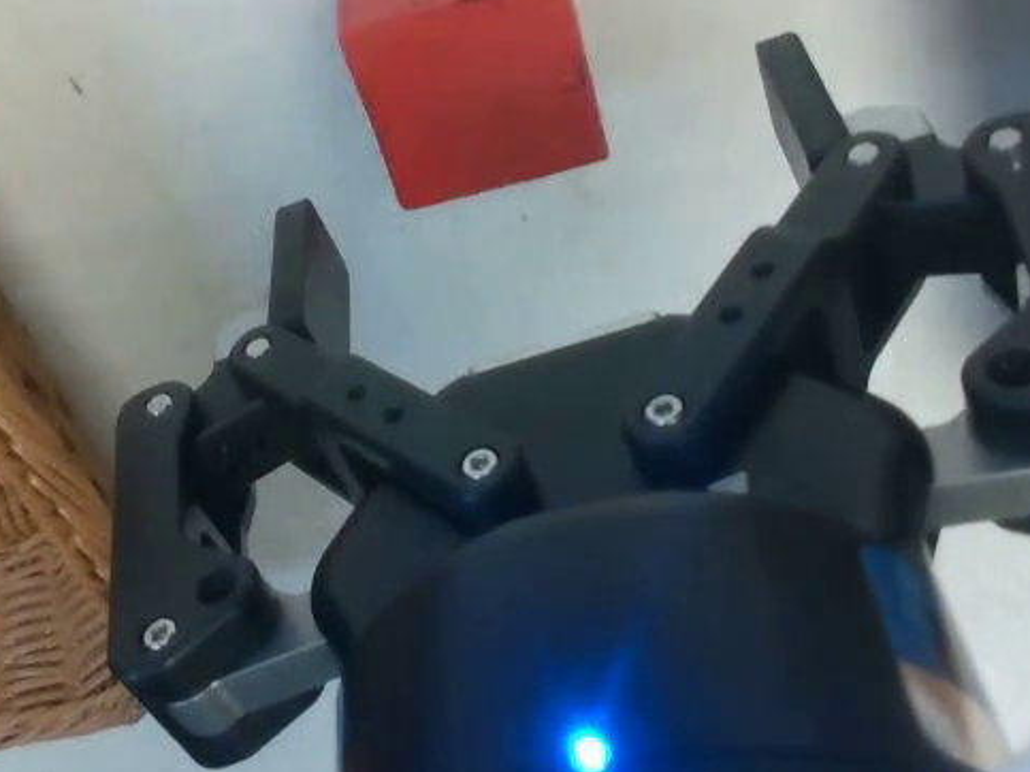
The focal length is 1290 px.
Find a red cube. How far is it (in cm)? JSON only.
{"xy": [470, 35], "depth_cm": 26.6}
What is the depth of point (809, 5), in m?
0.32
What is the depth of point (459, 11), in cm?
26.4
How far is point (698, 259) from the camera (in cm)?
36.8
